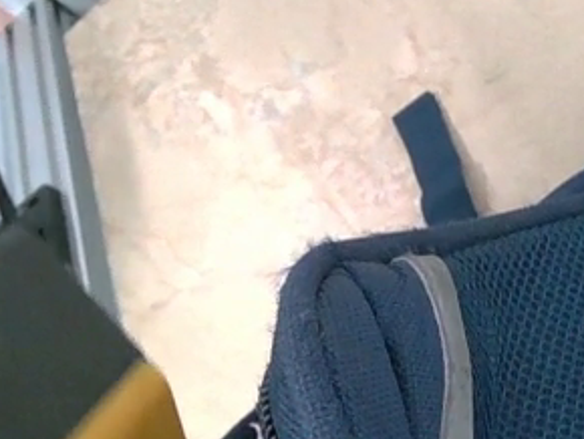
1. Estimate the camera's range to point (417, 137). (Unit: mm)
407 mm.
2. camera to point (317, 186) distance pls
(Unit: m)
0.439 m.
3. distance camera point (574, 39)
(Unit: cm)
37.2 cm.
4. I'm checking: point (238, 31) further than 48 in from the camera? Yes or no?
No.
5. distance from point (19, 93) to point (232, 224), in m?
0.303 m.
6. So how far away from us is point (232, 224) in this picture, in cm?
46.9 cm.
